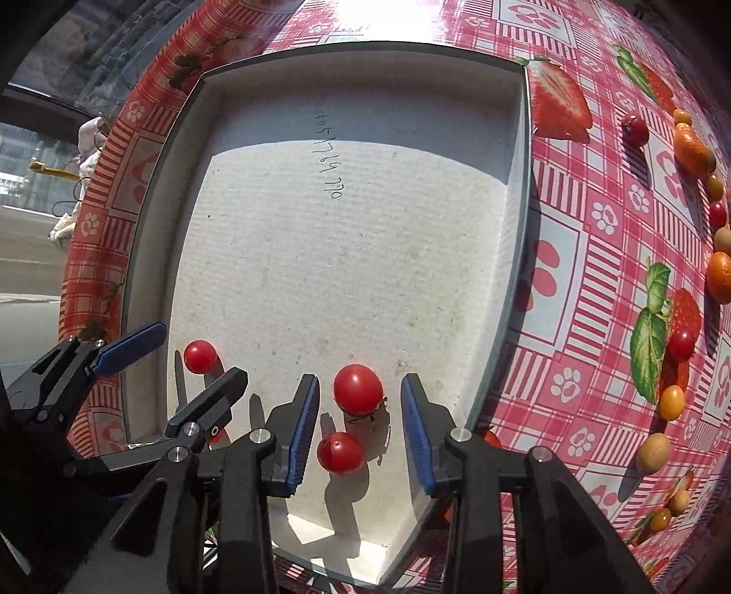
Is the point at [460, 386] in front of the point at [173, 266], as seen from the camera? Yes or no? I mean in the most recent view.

yes

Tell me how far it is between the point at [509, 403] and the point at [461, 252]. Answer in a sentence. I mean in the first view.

The segment joining the point at [509, 403] and the point at [461, 252] has a length of 78 mm.

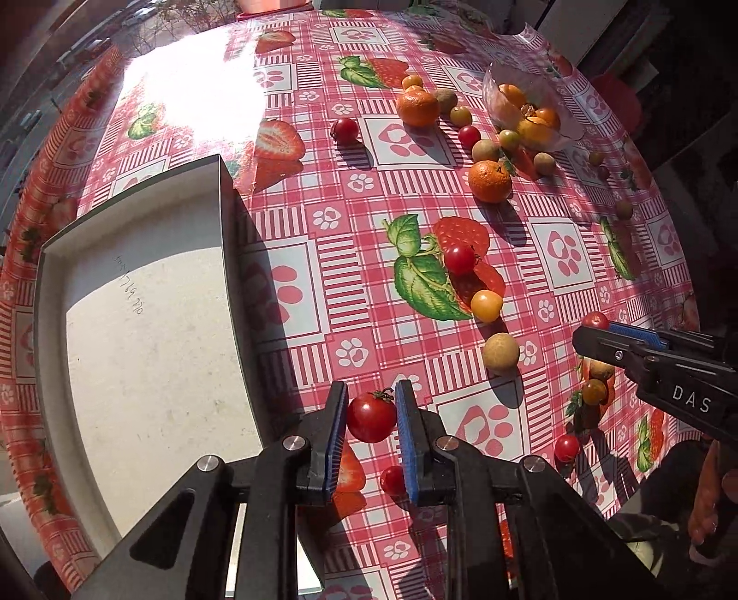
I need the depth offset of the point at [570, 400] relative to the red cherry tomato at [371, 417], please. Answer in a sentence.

The depth of the point at [570, 400] exceeds that of the red cherry tomato at [371, 417] by 83 mm.

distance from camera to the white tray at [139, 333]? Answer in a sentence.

Seen from the camera, the white tray at [139, 333] lies at a depth of 151 mm.

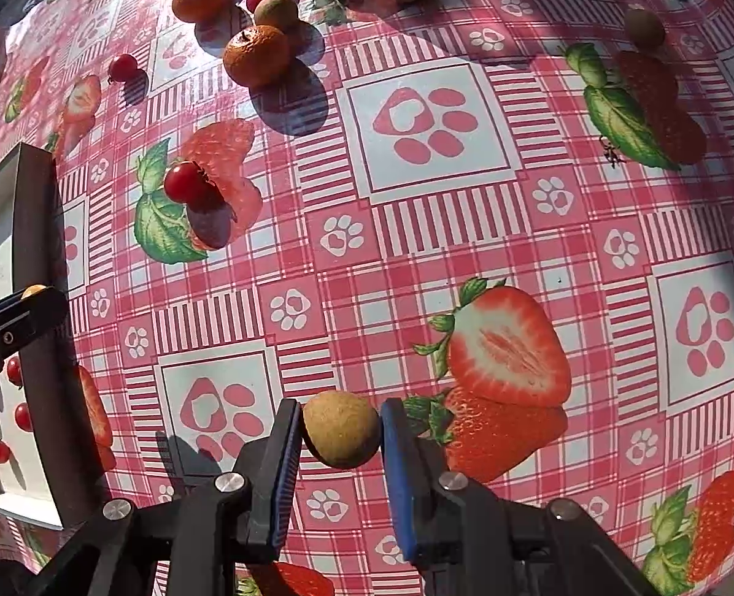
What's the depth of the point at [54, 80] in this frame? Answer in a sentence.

Looking through the camera, the point at [54, 80] is about 232 mm away.

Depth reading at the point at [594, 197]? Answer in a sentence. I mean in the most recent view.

By my estimate, the point at [594, 197] is 148 mm from the camera.

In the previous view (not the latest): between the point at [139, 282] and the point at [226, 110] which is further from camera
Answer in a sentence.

Of the pair the point at [139, 282] and the point at [226, 110], the one farther out is the point at [226, 110].

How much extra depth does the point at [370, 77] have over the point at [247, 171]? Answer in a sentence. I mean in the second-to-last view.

Relative to the camera, the point at [370, 77] is deeper than the point at [247, 171] by 40 mm.

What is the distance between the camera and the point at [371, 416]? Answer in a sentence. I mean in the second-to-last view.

The distance between the camera and the point at [371, 416] comes out to 108 mm.

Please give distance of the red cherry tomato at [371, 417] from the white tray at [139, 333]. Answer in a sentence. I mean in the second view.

A string stretched from the red cherry tomato at [371, 417] to the white tray at [139, 333] would measure 171 mm.

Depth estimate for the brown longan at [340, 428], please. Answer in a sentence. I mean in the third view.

From where the picture was taken, the brown longan at [340, 428] is about 104 mm away.

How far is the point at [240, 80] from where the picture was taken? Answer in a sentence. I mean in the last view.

The z-distance from the camera to the point at [240, 80] is 166 mm.

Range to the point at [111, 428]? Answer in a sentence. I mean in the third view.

The z-distance from the camera to the point at [111, 428] is 184 mm.

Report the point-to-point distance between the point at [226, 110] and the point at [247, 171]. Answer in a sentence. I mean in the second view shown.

In the real scene, the point at [226, 110] and the point at [247, 171] are separated by 101 mm, point to point.

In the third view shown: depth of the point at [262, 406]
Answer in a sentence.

The distance from the camera to the point at [262, 406] is 168 mm.

